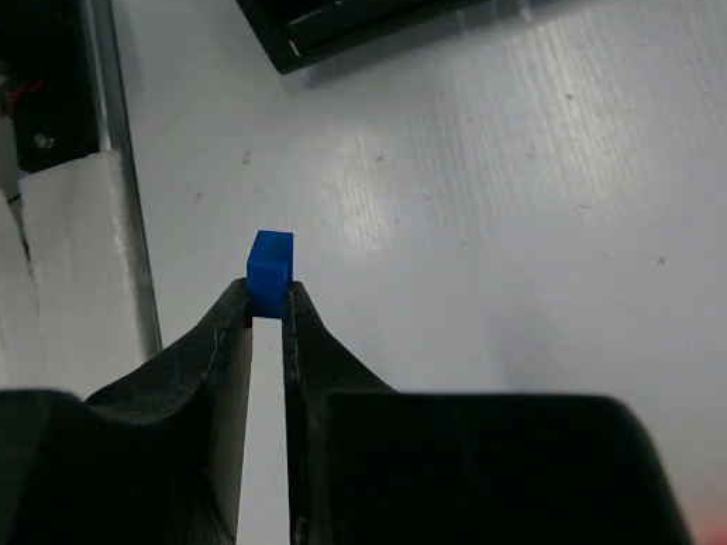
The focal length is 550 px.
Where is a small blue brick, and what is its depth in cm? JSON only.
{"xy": [271, 255], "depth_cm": 13.8}
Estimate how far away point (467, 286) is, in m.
0.28
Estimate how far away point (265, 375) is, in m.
0.08
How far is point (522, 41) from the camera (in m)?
0.28
